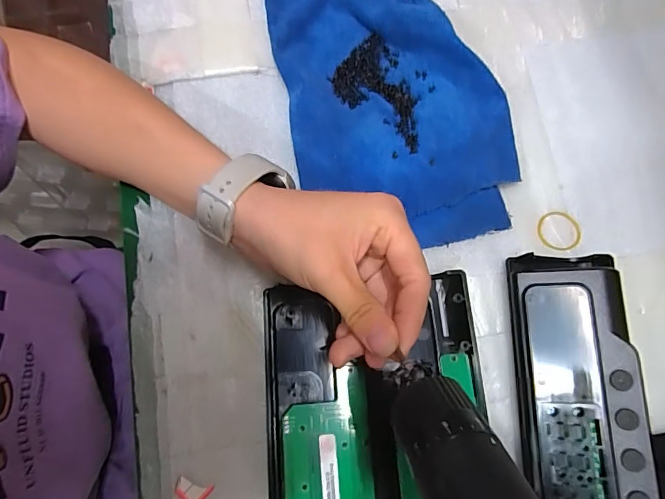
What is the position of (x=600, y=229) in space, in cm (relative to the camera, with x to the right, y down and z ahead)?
(19.5, -1.4, 32.2)

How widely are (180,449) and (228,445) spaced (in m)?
0.031

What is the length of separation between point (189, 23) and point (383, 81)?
0.162 meters

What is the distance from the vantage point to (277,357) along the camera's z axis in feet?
0.977

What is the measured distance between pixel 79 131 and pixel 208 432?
0.693 ft

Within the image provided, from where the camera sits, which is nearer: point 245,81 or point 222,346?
point 222,346

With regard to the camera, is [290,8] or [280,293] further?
[290,8]

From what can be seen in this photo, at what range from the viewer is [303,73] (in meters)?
0.335

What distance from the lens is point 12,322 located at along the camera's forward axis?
0.799 feet

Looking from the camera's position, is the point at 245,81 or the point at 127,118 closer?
the point at 127,118

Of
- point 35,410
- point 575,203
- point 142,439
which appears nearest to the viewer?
point 35,410

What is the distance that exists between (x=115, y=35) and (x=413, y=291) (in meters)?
0.319

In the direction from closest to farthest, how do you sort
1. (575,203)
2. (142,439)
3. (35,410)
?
1. (35,410)
2. (142,439)
3. (575,203)

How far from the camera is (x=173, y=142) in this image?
0.869 feet

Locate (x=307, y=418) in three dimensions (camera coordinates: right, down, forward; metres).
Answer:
(-0.016, 0.107, 0.279)

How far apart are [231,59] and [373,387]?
0.866 feet

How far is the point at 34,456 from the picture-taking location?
0.793 feet

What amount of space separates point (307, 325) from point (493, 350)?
128 millimetres

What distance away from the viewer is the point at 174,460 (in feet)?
0.932

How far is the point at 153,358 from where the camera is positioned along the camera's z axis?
299mm

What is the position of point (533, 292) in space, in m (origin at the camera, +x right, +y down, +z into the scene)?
(0.129, 0.027, 0.285)

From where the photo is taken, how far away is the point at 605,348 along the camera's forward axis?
0.270m

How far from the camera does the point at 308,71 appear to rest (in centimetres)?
33.7
